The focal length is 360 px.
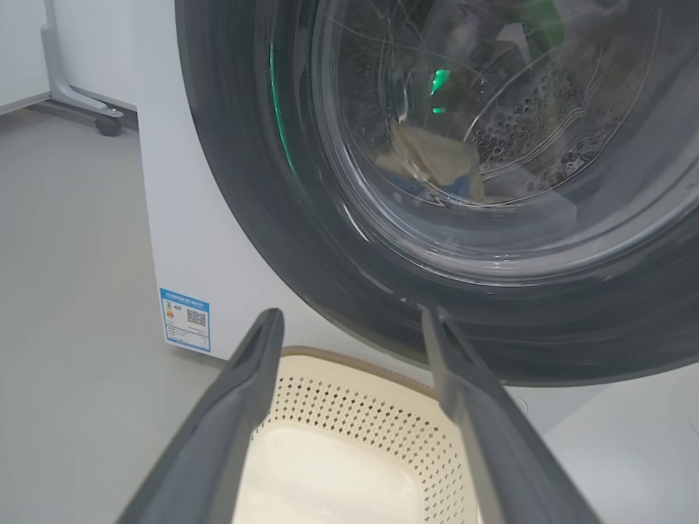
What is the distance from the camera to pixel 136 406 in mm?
424

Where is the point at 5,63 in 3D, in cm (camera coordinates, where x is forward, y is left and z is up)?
(69.3, 73.2, 42.3)

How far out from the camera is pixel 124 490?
1.177 feet

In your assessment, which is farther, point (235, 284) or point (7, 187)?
point (7, 187)

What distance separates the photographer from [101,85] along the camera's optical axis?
80.2 centimetres

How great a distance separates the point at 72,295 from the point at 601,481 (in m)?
0.840

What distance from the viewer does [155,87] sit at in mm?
272

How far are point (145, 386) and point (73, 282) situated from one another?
22.4 centimetres

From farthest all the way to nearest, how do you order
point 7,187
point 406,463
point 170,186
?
point 7,187
point 406,463
point 170,186

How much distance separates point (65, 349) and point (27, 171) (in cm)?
49.0

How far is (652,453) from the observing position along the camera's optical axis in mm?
590

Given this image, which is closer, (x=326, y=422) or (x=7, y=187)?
(x=326, y=422)

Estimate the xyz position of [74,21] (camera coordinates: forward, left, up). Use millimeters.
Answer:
(719, 599, 525)

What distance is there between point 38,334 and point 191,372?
0.210 meters

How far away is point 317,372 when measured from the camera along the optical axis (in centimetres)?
41.2

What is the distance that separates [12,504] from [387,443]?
395mm

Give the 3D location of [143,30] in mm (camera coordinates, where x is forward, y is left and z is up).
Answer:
(249, 151, 171)

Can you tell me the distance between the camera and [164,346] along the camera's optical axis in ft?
1.610

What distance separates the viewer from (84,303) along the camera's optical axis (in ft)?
1.668

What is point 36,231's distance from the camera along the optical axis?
23.13 inches

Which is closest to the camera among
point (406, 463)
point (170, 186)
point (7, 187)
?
point (170, 186)

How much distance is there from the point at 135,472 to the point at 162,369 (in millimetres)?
126
